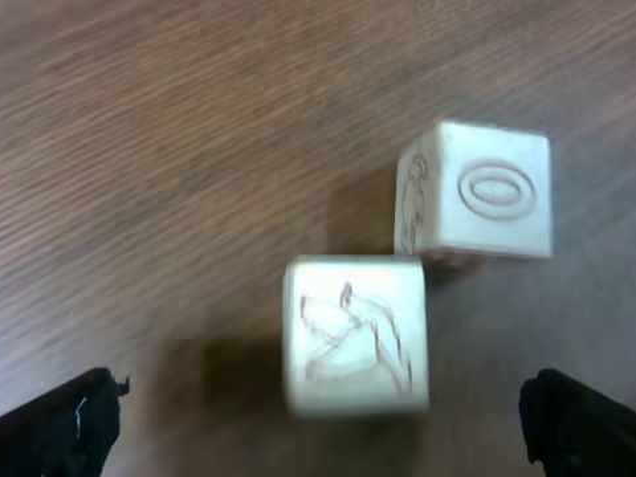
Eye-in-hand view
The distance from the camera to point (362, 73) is 13.2 cm.
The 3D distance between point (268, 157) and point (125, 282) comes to 5.2 cm.
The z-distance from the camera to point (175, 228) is 11.8 cm.
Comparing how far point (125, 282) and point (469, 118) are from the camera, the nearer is point (125, 282).
